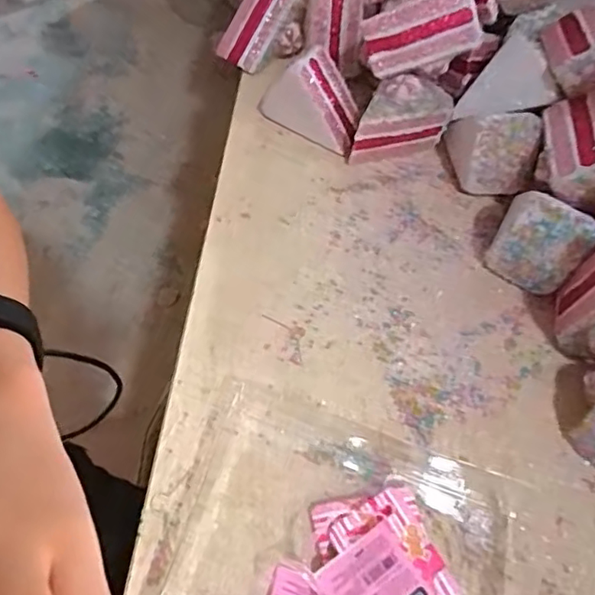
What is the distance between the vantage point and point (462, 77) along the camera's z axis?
50.1 centimetres

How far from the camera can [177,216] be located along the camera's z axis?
1.315 m

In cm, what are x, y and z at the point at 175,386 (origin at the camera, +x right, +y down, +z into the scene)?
(-7.6, 5.4, 35.9)

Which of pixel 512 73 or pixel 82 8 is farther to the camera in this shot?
pixel 82 8

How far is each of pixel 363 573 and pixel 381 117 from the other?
319 mm

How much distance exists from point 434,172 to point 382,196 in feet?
0.192

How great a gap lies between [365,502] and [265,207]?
22.3cm

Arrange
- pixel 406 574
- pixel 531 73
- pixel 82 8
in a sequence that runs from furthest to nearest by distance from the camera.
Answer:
pixel 82 8 > pixel 531 73 > pixel 406 574

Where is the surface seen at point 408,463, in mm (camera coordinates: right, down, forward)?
(63, 95, 356)

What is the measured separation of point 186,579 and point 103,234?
108.1 centimetres

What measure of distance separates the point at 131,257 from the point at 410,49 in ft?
3.014

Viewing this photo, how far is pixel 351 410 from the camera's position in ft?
1.214

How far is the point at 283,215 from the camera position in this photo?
444mm

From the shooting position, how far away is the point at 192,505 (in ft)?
1.066

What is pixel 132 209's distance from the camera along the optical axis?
4.352 feet

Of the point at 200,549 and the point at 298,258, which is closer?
the point at 200,549

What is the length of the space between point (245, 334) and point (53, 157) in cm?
122.4

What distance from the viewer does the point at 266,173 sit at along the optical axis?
1.552 ft

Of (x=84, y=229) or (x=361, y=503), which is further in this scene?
(x=84, y=229)

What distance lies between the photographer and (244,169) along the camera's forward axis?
18.63 inches

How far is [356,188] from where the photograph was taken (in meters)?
0.471

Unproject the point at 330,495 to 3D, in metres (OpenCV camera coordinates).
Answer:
(0.017, 0.109, 0.339)

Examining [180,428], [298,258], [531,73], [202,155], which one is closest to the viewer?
[180,428]
